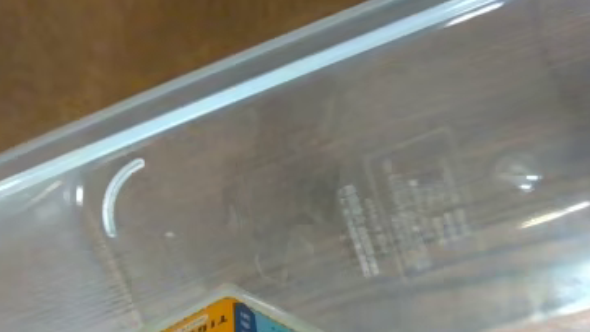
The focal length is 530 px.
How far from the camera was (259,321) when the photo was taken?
9.3 cm

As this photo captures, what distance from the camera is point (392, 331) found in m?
0.199

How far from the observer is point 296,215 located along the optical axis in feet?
0.623

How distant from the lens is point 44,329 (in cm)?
19.6

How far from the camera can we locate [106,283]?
7.59 inches

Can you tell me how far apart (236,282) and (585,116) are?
0.132 m

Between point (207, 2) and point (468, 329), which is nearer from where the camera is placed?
point (207, 2)

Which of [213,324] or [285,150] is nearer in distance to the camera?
[213,324]

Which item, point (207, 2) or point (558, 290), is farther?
point (558, 290)

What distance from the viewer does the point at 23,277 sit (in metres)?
0.192

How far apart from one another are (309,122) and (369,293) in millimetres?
67

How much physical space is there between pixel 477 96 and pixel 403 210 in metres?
0.045

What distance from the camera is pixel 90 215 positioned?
0.188 m

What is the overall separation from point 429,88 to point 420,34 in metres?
0.018

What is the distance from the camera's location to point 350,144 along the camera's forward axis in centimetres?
18.6

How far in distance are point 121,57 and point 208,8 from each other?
3.4 cm

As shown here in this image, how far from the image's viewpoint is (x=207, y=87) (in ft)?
0.594

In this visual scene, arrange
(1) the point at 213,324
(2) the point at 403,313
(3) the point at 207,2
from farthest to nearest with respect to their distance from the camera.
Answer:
(2) the point at 403,313 → (3) the point at 207,2 → (1) the point at 213,324

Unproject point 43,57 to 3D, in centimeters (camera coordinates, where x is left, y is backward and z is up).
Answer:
(8.8, -17.8, 3.8)

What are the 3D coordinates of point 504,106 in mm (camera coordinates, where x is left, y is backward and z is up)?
(-69, -186, 19)

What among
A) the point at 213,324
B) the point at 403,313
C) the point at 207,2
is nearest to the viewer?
the point at 213,324

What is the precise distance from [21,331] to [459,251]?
171 millimetres

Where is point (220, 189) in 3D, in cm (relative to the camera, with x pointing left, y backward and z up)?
(2.7, -18.7, -0.9)
